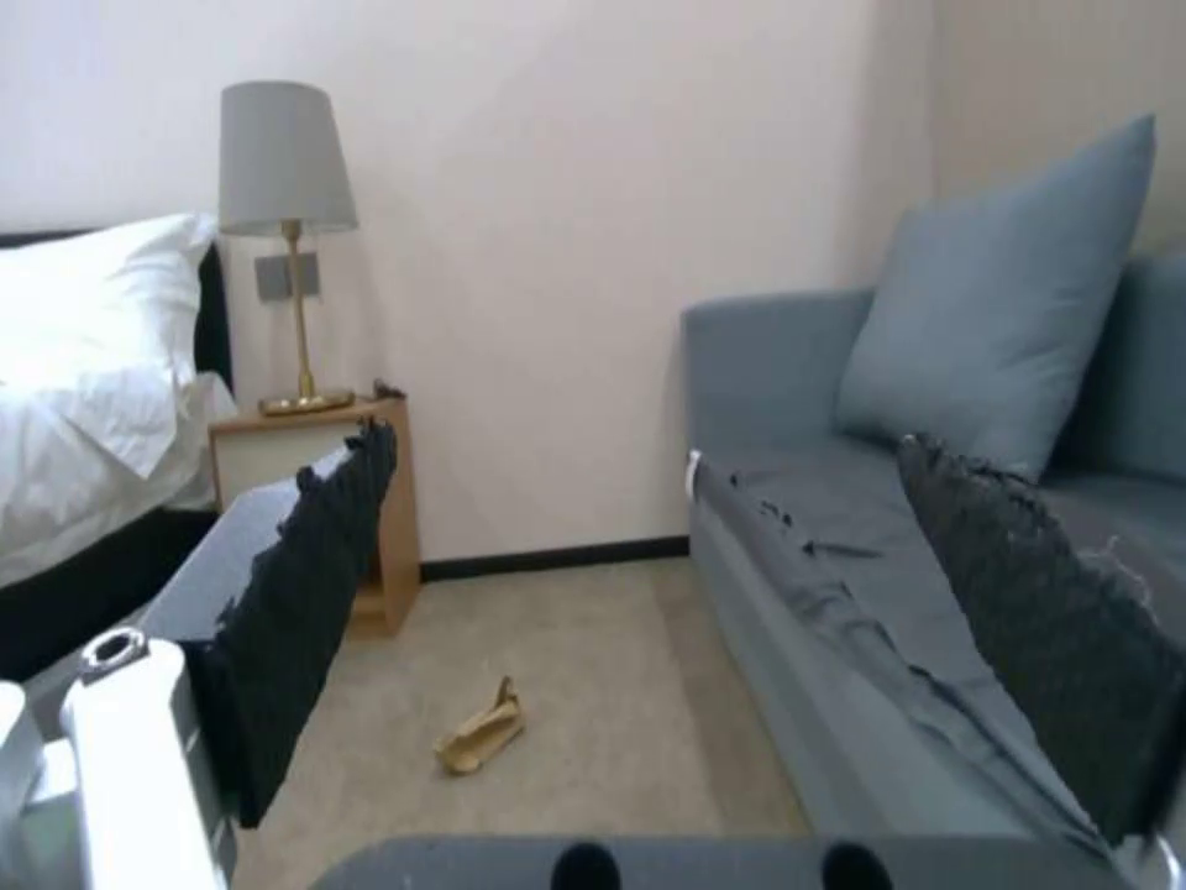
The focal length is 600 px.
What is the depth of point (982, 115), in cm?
154.8
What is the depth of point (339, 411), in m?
1.472
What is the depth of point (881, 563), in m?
0.767
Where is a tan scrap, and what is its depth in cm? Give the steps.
Pixel: (482, 733)
Opposite edges: (471, 718), (502, 749)
Size in the image = sqrt((502 - 471)^2 + (749 - 718)^2) = 44 px
Physical size ≈ 7.5 cm
Depth = focal length * physical size / size in the image = 600 * 7.5 / 44 = 102.3 cm
